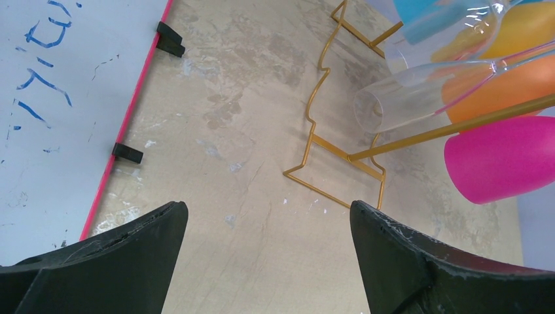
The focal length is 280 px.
Laterally, the whiteboard located at column 76, row 47 lies away from the gripper tips by 164 mm to the left.
With respect to the fingers, the pink cup is located on the right.
The depth at the pink cup is 276 mm.
Depth-wise, along the approach, the whiteboard located at column 76, row 47 lies in front of the fingers by 145 mm.
